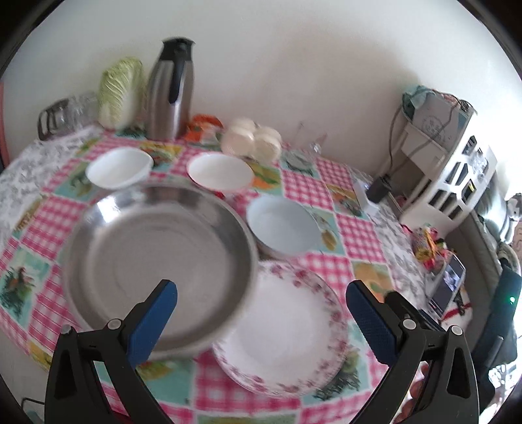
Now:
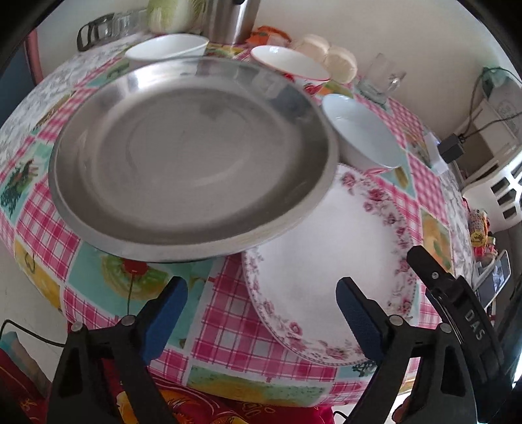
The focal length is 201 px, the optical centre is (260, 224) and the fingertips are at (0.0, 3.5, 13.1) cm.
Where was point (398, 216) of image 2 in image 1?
[322, 284]
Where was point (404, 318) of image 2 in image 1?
[344, 355]
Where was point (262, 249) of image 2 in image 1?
[223, 337]
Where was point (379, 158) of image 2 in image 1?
[300, 246]
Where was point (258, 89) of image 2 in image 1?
[197, 211]
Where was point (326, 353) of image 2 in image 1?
[284, 391]
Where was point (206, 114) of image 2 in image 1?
[164, 242]
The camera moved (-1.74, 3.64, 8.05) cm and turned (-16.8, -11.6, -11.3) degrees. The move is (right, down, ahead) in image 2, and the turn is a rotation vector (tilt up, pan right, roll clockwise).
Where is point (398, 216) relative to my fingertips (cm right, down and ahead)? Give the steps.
In image 1: (322, 284)
Lens distortion: too large to triangulate
Depth ≈ 17.8 cm
Right of the camera ≈ 14.8 cm
Down from the camera ≈ -0.8 cm
Offset = (right, down, depth) - fingertips = (14.8, -0.8, 17.8) - (0.0, 3.5, 13.1) = (14.8, -4.3, 4.7) cm
Between the fingers? no
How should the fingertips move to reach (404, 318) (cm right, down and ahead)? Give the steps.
In image 1: (344, 355)
Lens distortion: too large to triangulate
Depth ≈ 13.4 cm
Right of the camera ≈ 13.3 cm
Down from the camera ≈ 8.7 cm
Offset = (right, down, depth) - fingertips = (13.3, 8.7, 13.4) - (0.0, 3.5, 13.1) = (13.3, 5.2, 0.3) cm
Between the fingers? no
